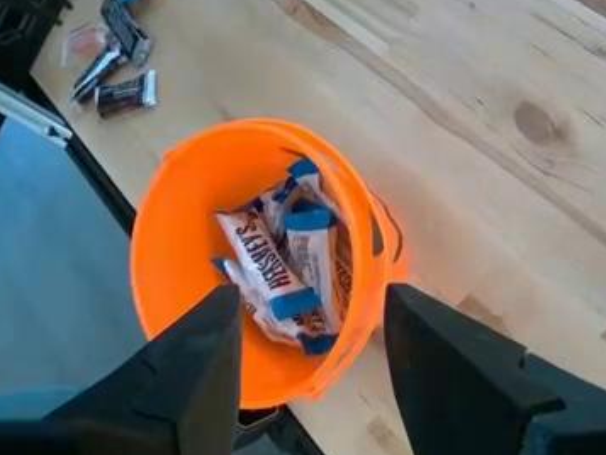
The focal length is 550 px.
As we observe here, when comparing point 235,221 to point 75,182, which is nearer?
point 235,221

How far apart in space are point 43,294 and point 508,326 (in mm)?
1908

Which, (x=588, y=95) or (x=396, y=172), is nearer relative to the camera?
(x=588, y=95)

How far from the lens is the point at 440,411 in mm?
81

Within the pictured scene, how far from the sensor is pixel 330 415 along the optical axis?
15.15 inches

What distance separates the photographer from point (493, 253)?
0.336m

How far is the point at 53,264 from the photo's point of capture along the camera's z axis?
6.191 ft

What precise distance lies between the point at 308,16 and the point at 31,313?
74.47 inches

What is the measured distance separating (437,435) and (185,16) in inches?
17.86

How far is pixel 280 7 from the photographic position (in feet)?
1.365

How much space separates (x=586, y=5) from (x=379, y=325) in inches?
8.82

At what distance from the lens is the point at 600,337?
308 mm

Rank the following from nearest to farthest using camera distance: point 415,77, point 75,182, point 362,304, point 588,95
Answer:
1. point 362,304
2. point 588,95
3. point 415,77
4. point 75,182

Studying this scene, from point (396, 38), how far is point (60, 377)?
6.057 feet

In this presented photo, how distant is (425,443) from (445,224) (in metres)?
0.274

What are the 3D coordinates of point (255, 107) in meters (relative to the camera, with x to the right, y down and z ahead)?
(-0.037, -0.093, 0.425)

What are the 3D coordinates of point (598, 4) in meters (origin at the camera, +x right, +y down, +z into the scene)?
(0.163, -0.124, 0.312)

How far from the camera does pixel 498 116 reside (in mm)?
336

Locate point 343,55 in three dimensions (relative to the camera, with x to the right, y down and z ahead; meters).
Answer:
(0.028, -0.122, 0.389)

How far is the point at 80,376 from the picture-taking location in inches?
70.90

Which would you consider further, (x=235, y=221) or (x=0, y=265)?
(x=0, y=265)

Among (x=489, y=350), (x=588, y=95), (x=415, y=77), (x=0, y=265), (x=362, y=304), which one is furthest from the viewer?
(x=0, y=265)

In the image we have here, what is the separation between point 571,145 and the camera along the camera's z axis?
12.48 inches
